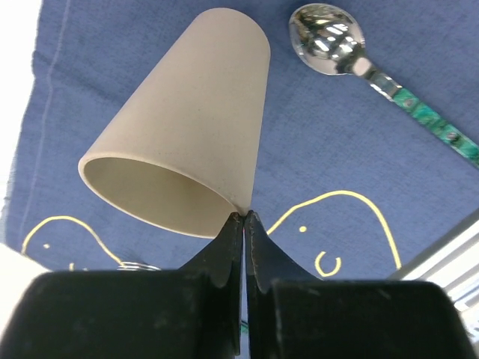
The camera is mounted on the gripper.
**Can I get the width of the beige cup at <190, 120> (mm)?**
71 millimeters

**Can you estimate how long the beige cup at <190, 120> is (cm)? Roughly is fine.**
13 centimeters

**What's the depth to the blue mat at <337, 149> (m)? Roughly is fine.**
0.26 meters

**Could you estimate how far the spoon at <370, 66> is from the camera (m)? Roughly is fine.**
0.22 meters

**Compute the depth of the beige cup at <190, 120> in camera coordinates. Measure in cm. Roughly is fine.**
13 centimeters

